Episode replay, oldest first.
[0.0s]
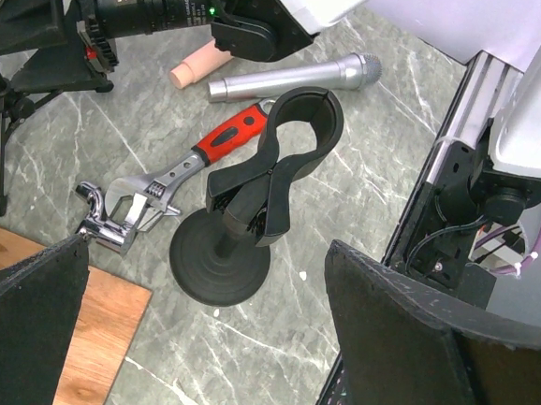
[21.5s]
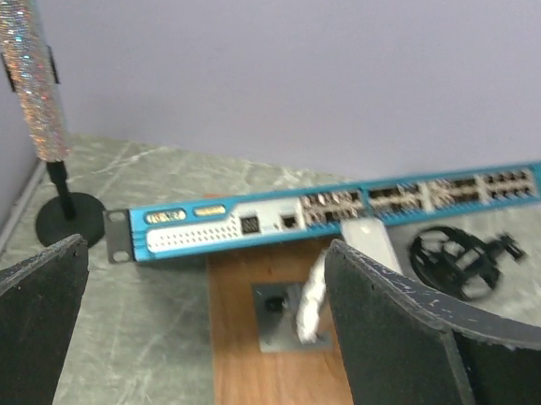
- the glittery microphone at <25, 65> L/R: left
